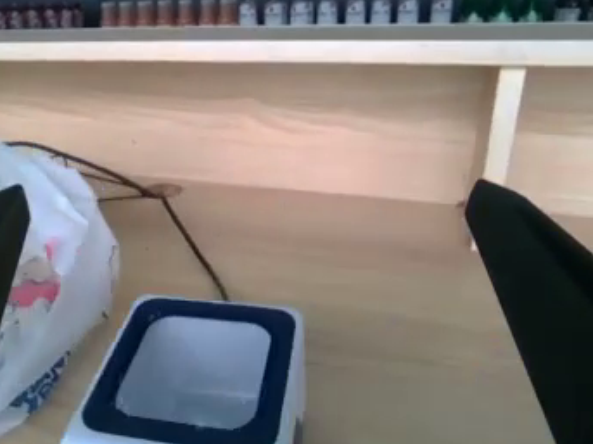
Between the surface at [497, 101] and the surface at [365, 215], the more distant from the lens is the surface at [365, 215].
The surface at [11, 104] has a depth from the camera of 693mm.
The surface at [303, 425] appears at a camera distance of 332mm.
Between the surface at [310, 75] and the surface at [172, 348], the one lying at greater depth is the surface at [310, 75].
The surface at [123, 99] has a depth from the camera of 656mm.
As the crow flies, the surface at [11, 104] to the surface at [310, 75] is 391mm.
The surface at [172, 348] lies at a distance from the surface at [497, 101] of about 328mm.
